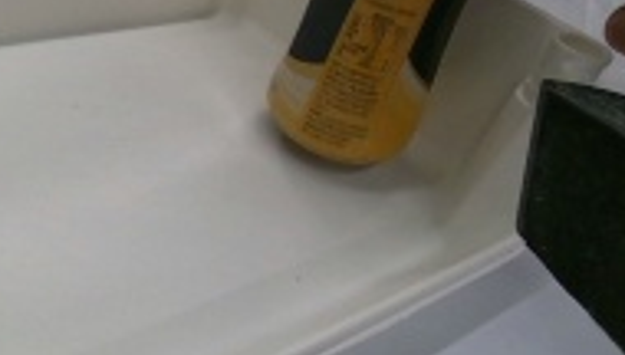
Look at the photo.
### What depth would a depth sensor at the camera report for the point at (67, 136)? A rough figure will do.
0.26 m

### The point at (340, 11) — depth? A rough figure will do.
0.26 m

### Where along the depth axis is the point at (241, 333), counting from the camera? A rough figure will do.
0.22 m

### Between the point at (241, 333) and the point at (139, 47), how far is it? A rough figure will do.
0.16 m

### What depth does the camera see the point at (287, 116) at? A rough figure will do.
0.28 m

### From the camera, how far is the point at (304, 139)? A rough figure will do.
0.28 m

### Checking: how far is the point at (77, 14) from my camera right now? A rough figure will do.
0.31 m

